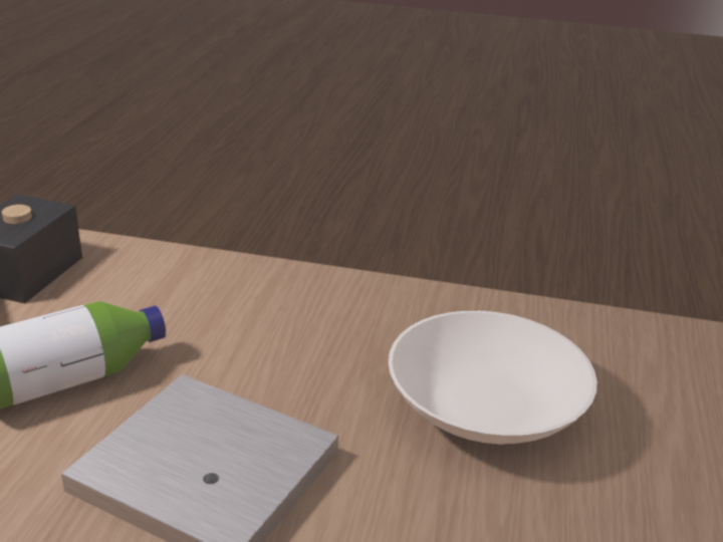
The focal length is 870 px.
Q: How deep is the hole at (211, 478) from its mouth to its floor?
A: 8mm
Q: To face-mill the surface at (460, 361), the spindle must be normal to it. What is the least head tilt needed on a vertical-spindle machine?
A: 29 degrees
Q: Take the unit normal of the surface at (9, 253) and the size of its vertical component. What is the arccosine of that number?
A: 90 degrees
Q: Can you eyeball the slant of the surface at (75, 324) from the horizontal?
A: 23 degrees
